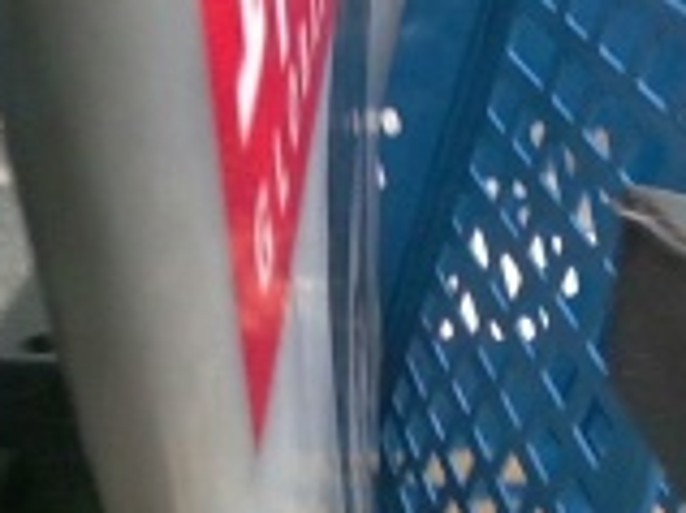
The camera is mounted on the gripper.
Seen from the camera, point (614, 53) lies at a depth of 8.0 inches.
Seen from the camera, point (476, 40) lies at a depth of 10.3 inches.
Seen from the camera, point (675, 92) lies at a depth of 7.2 inches.
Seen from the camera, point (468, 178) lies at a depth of 10.6 inches.
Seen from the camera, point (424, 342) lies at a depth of 11.5 inches.
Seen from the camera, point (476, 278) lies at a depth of 10.3 inches.
